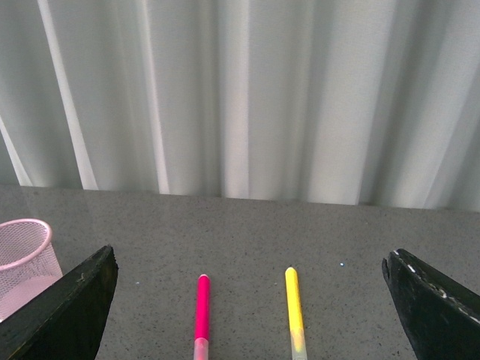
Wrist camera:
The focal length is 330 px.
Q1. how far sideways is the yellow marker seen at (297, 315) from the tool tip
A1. I'd say 8.1 cm to the right.

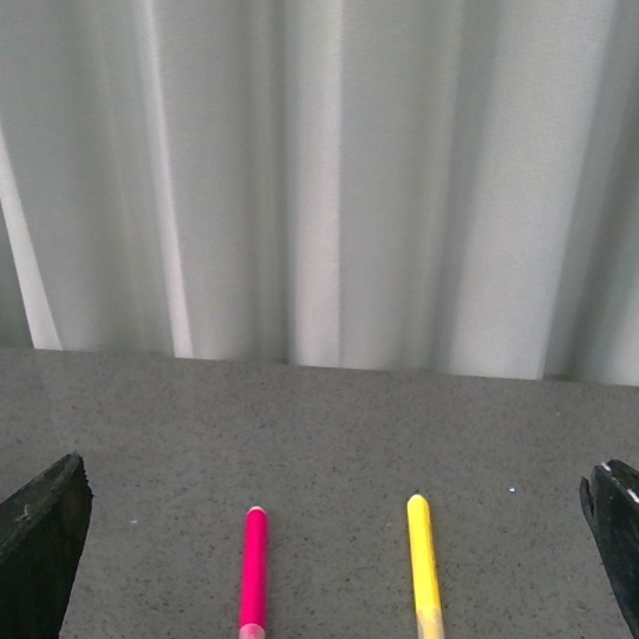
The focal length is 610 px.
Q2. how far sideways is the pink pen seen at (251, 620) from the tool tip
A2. I'd say 2.6 cm to the left.

